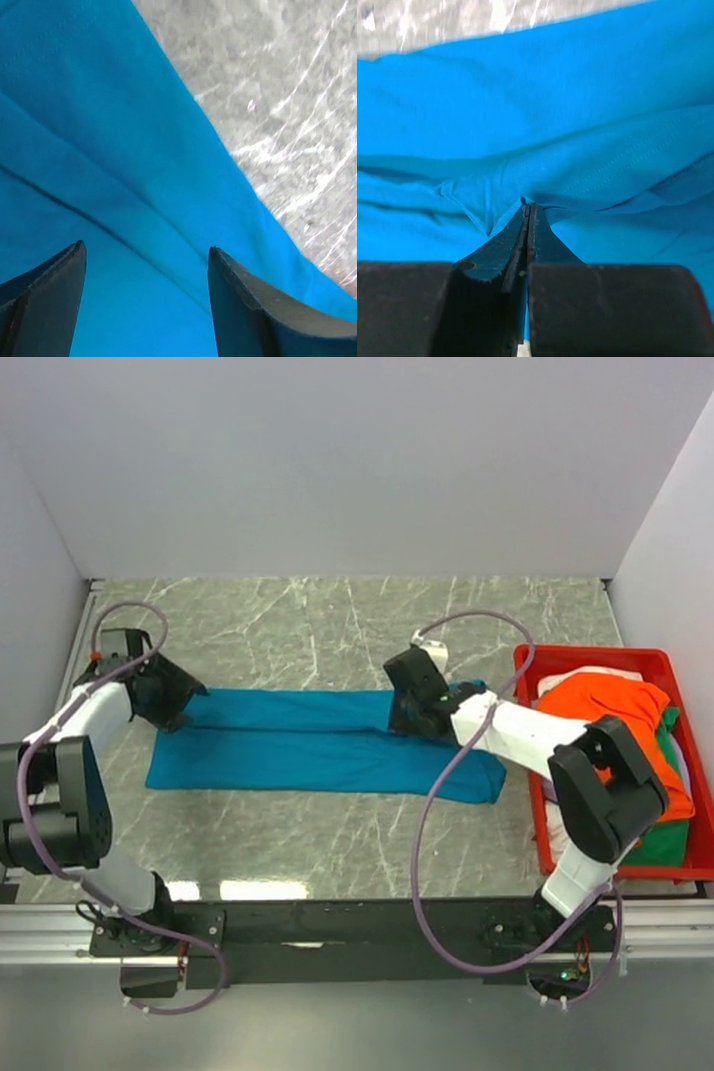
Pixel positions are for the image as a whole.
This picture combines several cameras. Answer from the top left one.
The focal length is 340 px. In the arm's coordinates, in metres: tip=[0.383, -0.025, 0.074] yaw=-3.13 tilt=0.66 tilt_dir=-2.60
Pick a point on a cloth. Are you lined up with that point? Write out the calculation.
Cloth: at (57, 201)
Spot straight below the gripper: (91, 197)
Gap right in the picture ≈ -0.019 m
Gap up in the picture ≈ 0.003 m
Picture right, in the arm's axes = (cos(yaw), sin(yaw)) = (cos(-3.13), sin(-3.13)) = (-1.000, -0.012)
Picture up, in the arm's axes = (-sin(yaw), cos(yaw)) = (0.012, -1.000)
Move = gap right * picture right + gap up * picture up = -0.019 * (-1.000, -0.012) + 0.003 * (0.012, -1.000) = (0.019, -0.003) m
Target = tip + move = (0.383, -0.025) + (0.019, -0.003) = (0.402, -0.028) m
Length of the move = sqrt(0.019^2 + (-0.003)^2) = 0.019 m
Lined up (within 0.02 m)? 0.019 < 0.02, so yes
